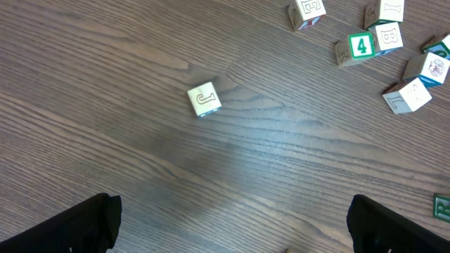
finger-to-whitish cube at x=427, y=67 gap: 0.320 m
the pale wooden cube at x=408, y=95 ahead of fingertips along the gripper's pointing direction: 0.189 m
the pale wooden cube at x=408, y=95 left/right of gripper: Right
